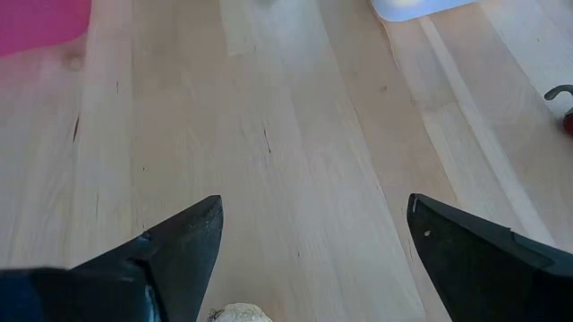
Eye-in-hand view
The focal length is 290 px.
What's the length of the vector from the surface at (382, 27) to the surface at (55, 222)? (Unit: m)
About 0.320 m.
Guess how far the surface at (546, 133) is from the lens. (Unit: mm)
Roughly 212 mm.
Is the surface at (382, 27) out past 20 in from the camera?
No
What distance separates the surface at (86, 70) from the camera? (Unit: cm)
It's 28.1 cm away.
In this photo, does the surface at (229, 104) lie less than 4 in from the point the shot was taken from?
No
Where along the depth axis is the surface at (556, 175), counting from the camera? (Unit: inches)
7.9 in, roughly.
